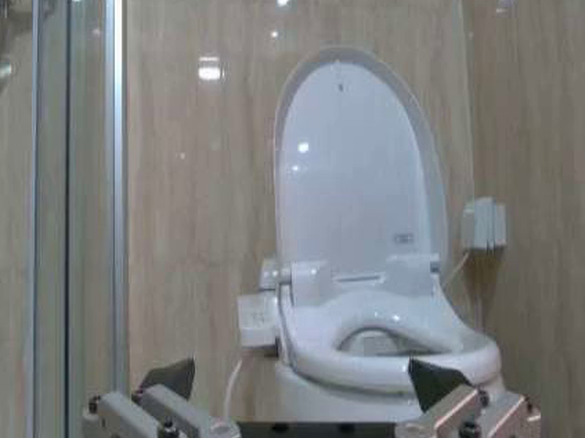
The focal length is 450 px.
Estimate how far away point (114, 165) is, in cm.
123.7
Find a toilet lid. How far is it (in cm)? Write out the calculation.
Location: (360, 188)
Edges: (275, 166), (437, 158)
Span in pixels = sqrt((437 - 275)^2 + (166 - 158)^2) = 162 px
True span ≈ 38.6 cm
Depth = focal length * true span / span in pixels = 450 * 38.6 / 162 = 107.2 cm
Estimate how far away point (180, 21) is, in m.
1.34
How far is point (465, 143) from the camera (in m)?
1.42
